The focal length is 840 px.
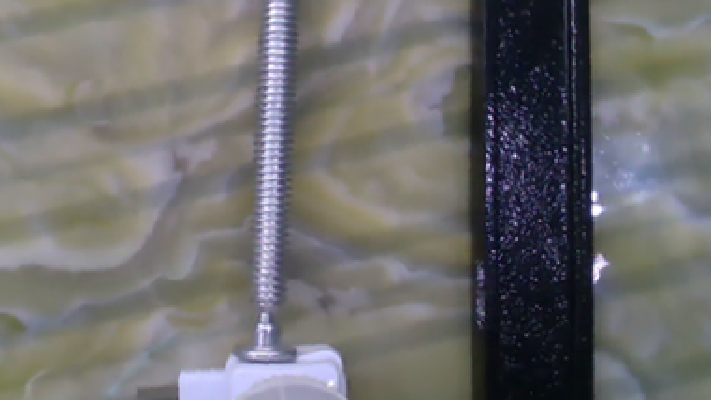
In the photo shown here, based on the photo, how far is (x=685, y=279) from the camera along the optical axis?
1.149 ft

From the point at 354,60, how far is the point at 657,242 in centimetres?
14.3

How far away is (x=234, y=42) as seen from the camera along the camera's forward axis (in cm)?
34.0

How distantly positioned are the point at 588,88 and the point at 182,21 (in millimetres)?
164

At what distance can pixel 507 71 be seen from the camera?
33.5cm

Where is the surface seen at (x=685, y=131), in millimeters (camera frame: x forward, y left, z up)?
(354, -134, 28)

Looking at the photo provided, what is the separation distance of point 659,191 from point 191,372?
0.200m

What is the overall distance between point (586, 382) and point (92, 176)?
0.687ft

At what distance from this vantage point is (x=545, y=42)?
33.8cm

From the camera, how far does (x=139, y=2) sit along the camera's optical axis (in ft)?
1.110

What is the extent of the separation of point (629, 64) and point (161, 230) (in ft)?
0.661

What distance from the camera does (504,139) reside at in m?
0.333

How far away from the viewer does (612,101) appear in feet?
1.155

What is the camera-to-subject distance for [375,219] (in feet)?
1.122

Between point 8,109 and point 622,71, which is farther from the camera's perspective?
point 622,71

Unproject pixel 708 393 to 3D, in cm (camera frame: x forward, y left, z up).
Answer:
(34.8, -14.1, -7.8)

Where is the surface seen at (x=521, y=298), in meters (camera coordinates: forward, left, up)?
(0.331, -0.064, -0.038)

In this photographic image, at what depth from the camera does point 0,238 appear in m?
0.329

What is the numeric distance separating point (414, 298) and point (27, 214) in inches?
6.24
